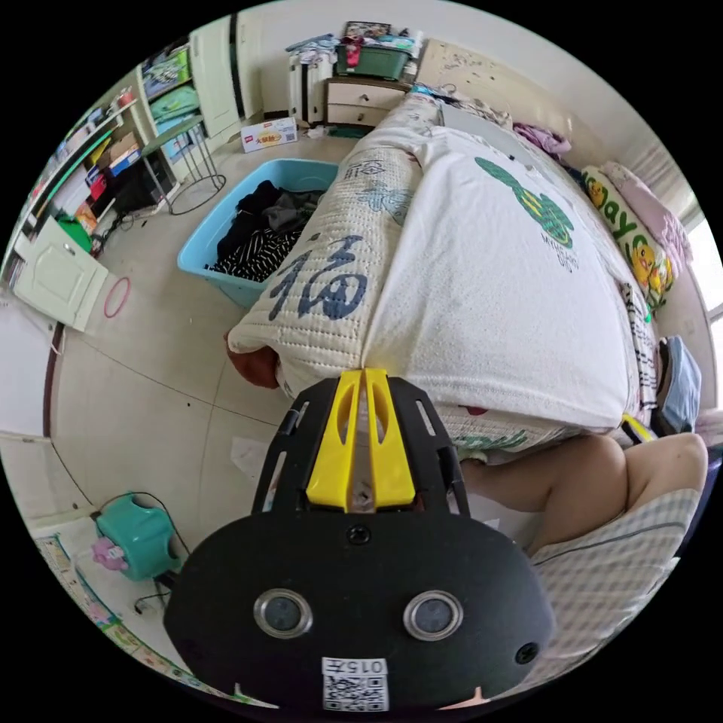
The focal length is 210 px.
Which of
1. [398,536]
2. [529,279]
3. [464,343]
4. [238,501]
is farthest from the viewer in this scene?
[238,501]

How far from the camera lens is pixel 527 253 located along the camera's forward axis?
197 mm

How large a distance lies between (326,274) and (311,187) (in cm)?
68.4

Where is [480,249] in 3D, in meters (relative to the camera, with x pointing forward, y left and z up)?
(0.178, -0.120, 0.122)

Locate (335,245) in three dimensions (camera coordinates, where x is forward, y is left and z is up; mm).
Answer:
(166, 25, 108)

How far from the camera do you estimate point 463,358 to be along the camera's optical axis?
0.498 feet

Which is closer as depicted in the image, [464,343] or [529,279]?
[464,343]

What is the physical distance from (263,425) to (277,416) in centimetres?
5.2

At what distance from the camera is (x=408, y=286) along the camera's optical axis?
6.13 inches

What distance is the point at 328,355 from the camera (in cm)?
15.7

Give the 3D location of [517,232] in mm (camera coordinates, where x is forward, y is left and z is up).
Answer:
(205, -209, 184)

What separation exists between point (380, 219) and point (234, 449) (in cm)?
66.0

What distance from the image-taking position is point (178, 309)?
571 millimetres

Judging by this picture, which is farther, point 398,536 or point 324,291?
point 324,291

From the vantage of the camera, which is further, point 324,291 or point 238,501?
point 238,501

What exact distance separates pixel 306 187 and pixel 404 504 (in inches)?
33.43

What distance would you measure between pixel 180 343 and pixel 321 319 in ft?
2.37

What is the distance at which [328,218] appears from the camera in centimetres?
18.6

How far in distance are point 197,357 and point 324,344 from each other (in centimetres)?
65.4

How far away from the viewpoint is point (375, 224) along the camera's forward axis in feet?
0.60

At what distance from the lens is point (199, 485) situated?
481 mm

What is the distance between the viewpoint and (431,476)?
6.5 cm

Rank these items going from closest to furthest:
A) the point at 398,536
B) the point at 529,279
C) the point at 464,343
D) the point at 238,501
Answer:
the point at 398,536, the point at 464,343, the point at 529,279, the point at 238,501
